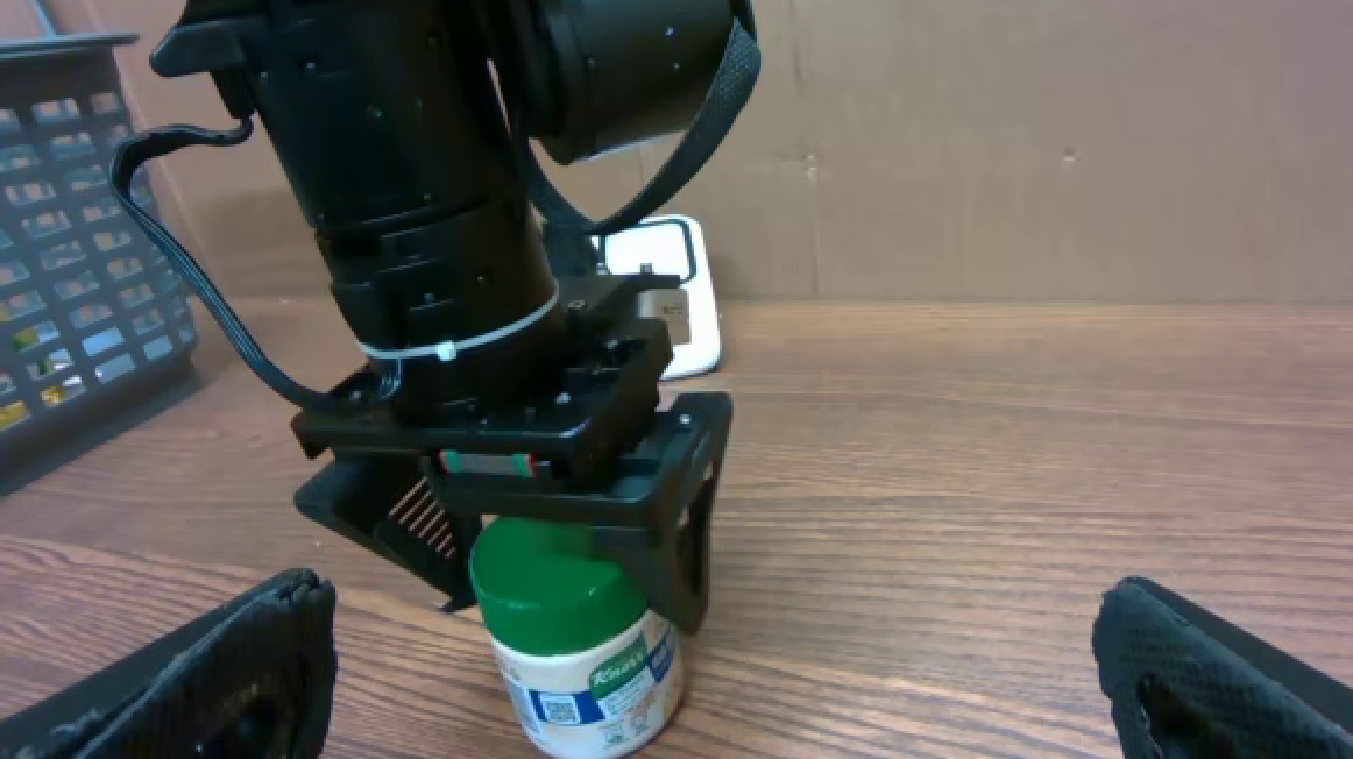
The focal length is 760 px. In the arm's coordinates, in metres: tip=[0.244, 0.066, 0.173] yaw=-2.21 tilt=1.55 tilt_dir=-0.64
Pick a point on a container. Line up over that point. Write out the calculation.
Container: at (588, 650)
Spot straight below the gripper: below the image
Gap right in the image ≈ -0.064 m
Gap up in the image ≈ 0.107 m
Image right, in the arm's axes = (cos(yaw), sin(yaw)) = (cos(-2.21), sin(-2.21)) = (-0.597, -0.803)
Image up, in the arm's axes = (-sin(yaw), cos(yaw)) = (0.803, -0.597)
Move = gap right × image right + gap up × image up = -0.064 × (-0.597, -0.803) + 0.107 × (0.803, -0.597) = (0.124, -0.012) m
Goal = tip + move = (0.244, 0.066) + (0.124, -0.012) = (0.368, 0.054) m
Length of the move = √(0.124² + (-0.012)²) = 0.125 m
Already lined up (within 0.02 m)? 0.125 ≥ 0.02, so no
